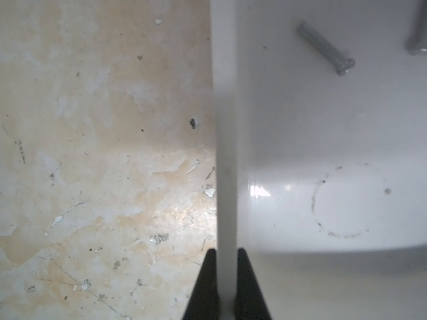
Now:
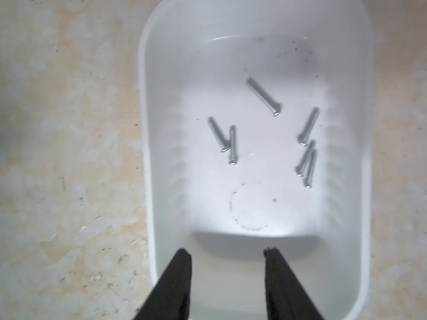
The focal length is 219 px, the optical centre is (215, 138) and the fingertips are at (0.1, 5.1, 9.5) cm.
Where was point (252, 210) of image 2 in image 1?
[347, 209]
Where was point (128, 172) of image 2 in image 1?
[127, 135]
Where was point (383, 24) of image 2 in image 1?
out of view
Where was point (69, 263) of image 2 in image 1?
[40, 267]
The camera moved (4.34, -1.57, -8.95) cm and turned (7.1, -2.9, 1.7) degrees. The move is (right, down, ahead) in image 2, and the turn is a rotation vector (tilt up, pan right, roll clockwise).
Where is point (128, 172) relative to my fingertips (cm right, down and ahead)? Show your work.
In image 1: (127, 135)
Lens distortion: small
Without the rotation = (127, 135) rotated by (-7.1, 2.9, -1.7) degrees = (139, 164)
Disparity in x = 139 − 128 = 11 px
Pixels from centre = 139 − 215 = -76 px
Depth = (focal length × move right − pixels from centre × move ahead) / disparity = (219 × 4.34 − (-76) × (-8.95)) / 11 = (950.46 − 680.2) / 11 = 270.26 / 11 = 24.6 cm
Right of the camera ≈ -9.7 cm
Down from the camera ≈ 3.5 cm
Offset = (right, down, depth) − fingertips = (-9.7, 3.5, 24.6) − (0.1, 5.1, 9.5) = (-9.8, -1.6, 15.1) cm
Between the fingers? no
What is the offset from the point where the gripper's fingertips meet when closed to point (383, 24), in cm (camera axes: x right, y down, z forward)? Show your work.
In image 1: out of view, so can't triangulate
Depth ≈ 19.5 cm
Right of the camera ≈ 15.1 cm
Down from the camera ≈ -9.5 cm
Offset = (right, down, depth) − fingertips = (15.1, -9.5, 19.5) − (0.1, 5.1, 9.5) = (15.0, -14.6, 10.0) cm
Between the fingers? no
